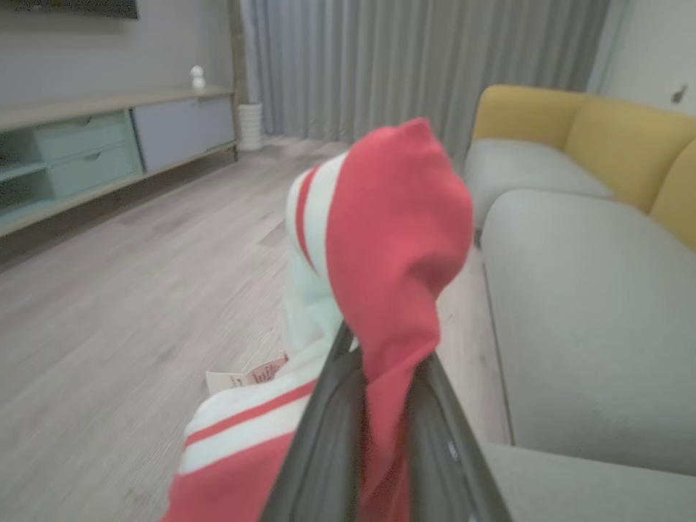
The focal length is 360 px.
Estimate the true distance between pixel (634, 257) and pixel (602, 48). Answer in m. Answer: I'd say 2.803 metres.
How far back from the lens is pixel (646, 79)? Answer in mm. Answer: That's 1985 millimetres.
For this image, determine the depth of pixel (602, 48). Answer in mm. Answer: I'd say 2672 millimetres.
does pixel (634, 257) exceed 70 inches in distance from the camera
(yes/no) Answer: no
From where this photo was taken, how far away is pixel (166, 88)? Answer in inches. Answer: Roughly 92.6 inches.
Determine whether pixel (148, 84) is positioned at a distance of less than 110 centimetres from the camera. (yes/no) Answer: no
